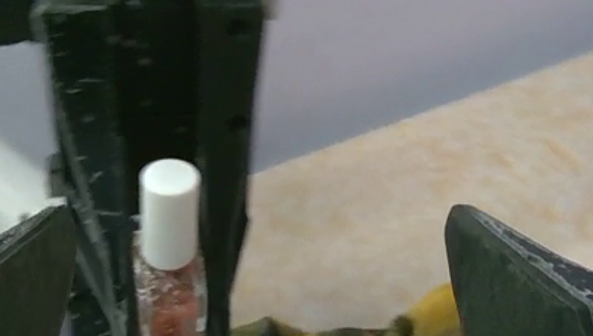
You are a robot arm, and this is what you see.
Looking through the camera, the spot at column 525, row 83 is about 0.763 metres away.
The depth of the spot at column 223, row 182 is 0.212 metres.
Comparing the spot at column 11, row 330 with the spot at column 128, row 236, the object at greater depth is the spot at column 128, row 236.
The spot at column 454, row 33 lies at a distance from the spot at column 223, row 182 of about 0.649 metres.
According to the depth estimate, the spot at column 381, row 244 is 0.613 metres from the camera.
